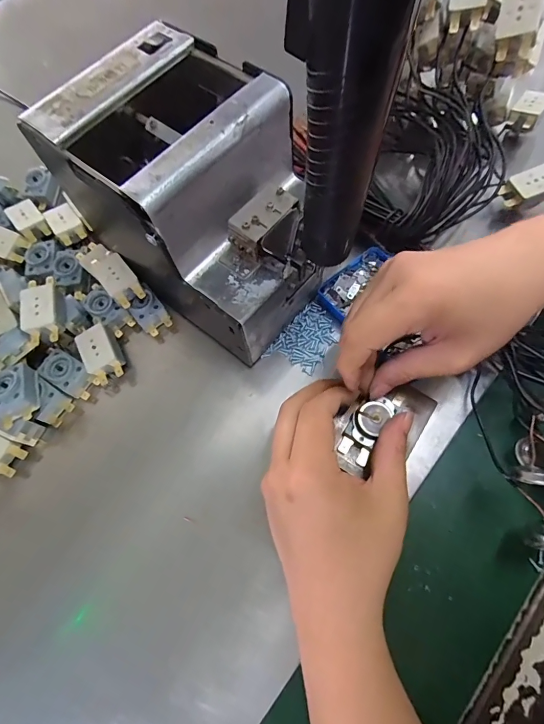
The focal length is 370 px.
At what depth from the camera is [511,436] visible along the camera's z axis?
306 mm

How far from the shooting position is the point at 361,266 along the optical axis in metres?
0.33

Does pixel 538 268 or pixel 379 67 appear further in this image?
pixel 538 268

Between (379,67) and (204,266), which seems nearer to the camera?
(379,67)

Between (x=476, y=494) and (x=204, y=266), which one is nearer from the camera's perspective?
(x=204, y=266)

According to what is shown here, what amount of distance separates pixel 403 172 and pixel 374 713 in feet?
1.55

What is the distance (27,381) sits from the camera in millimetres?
284

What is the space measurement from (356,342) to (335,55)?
0.412ft

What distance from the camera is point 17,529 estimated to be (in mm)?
313

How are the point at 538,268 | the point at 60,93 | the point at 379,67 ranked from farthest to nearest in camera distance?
1. the point at 60,93
2. the point at 538,268
3. the point at 379,67

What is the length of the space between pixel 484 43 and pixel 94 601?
0.60 meters

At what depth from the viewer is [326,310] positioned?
32.7 cm

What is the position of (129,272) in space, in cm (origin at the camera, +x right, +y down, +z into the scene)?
(-12.1, -7.6, 31.4)

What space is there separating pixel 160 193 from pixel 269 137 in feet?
0.30

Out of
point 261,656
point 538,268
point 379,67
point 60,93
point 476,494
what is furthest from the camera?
point 261,656

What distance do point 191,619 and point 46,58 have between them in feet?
2.31

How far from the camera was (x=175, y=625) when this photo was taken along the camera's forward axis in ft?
1.13

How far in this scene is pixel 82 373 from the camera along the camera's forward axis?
30.7 centimetres

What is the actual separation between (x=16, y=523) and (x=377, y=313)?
1.109ft

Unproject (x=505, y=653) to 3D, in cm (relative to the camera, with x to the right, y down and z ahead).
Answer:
(15.8, 19.7, 25.0)

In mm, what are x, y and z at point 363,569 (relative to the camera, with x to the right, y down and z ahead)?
(51, 117, 209)

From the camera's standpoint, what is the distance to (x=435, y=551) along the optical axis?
276 millimetres

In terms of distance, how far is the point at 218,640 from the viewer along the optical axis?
1.140 ft
